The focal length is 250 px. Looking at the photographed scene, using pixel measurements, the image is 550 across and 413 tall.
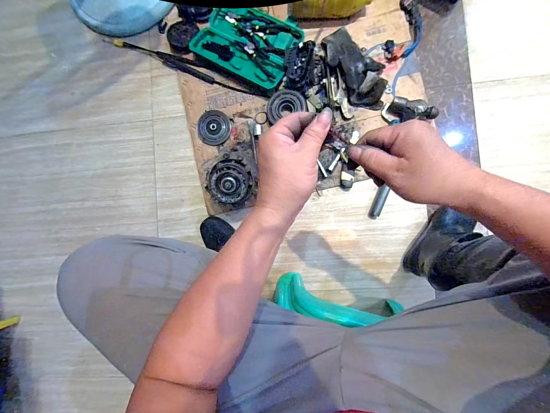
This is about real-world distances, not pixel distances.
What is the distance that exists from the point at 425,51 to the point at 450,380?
815 mm

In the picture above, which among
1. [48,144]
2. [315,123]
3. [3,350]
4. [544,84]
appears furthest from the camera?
[48,144]

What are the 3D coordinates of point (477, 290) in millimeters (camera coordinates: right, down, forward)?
(261, 109, 326)

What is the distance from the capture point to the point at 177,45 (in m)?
0.79

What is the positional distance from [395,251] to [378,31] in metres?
0.64

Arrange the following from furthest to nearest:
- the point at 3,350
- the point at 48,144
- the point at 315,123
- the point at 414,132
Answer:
the point at 48,144 > the point at 3,350 > the point at 315,123 > the point at 414,132

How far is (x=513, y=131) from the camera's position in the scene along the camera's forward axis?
71.2 centimetres

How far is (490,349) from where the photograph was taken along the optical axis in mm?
306

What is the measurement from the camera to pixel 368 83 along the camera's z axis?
0.68 m

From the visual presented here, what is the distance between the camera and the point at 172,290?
1.057 feet

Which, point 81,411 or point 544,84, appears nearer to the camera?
point 544,84

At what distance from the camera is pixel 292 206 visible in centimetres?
26.1

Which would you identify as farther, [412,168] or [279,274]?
[279,274]

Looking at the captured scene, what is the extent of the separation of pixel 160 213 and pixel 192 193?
0.395ft

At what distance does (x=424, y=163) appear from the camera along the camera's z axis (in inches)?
9.22

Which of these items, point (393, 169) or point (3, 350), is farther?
point (3, 350)

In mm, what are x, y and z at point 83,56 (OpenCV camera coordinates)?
(-667, -523, 880)

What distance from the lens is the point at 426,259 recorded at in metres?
0.62

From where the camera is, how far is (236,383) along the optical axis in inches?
13.63

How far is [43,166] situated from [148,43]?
1.823 feet

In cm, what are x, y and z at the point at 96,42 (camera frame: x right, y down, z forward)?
(-61.4, -56.5, 87.0)

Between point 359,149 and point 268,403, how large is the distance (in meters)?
0.35

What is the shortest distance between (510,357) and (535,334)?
38 millimetres
